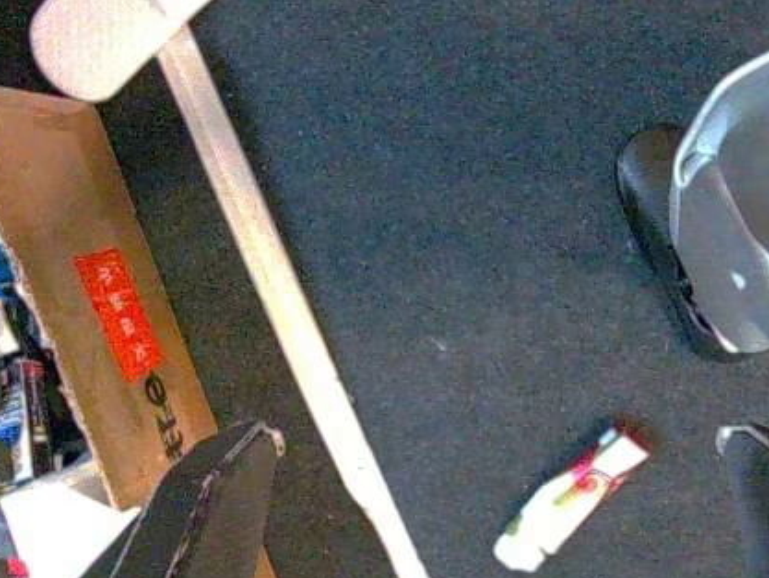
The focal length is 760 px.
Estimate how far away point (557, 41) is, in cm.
56.4
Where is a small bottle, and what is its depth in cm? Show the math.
Position in the image: (567, 499)
Opposite edges: (547, 481), (585, 517)
Size in the image = sqrt((585 - 547)^2 + (517 - 481)^2) = 52 px
Physical size ≈ 4.1 cm
Distance from the camera = focal length * physical size / size in the image = 760 * 4.1 / 52 = 59.9 cm
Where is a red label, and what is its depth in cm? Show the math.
Position in the image: (104, 270)
Opposite edges: (95, 253), (147, 371)
Size in the image = sqrt((147 - 95)^2 + (371 - 253)^2) = 129 px
Physical size ≈ 9.1 cm
Distance from the camera = focal length * physical size / size in the image = 760 * 9.1 / 129 = 53.6 cm
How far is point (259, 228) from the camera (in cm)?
61.6
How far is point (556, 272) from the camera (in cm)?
60.1
